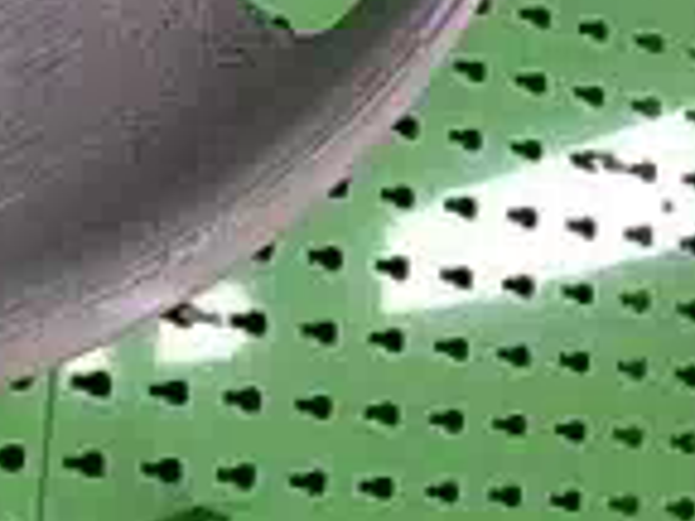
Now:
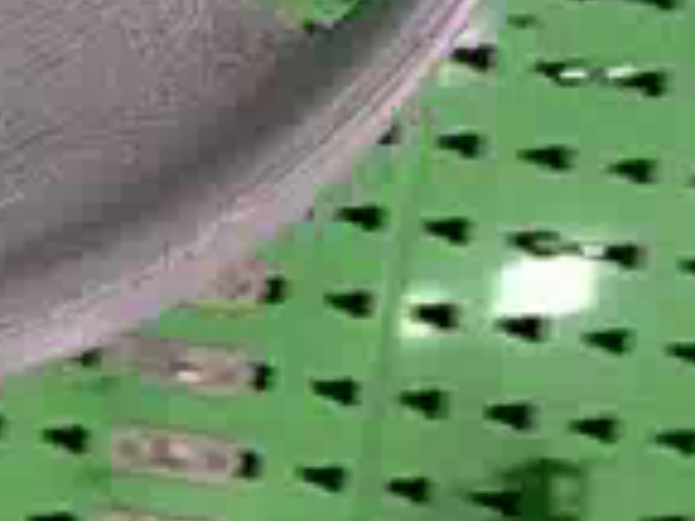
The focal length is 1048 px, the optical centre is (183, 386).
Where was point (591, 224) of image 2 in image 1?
[225, 297]
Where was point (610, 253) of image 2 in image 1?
[240, 321]
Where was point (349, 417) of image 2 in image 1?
[17, 480]
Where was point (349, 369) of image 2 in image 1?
[16, 437]
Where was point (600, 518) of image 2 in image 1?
out of view
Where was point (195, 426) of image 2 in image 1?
out of view
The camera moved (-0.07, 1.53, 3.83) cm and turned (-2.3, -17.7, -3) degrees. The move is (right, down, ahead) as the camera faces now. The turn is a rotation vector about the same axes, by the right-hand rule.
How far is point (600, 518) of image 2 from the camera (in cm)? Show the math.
In image 1: out of view, so can't triangulate
Depth by eye ≈ 52.2 cm
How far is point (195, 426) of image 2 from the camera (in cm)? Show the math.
In image 1: out of view, so can't triangulate
Depth by eye ≈ 59.6 cm
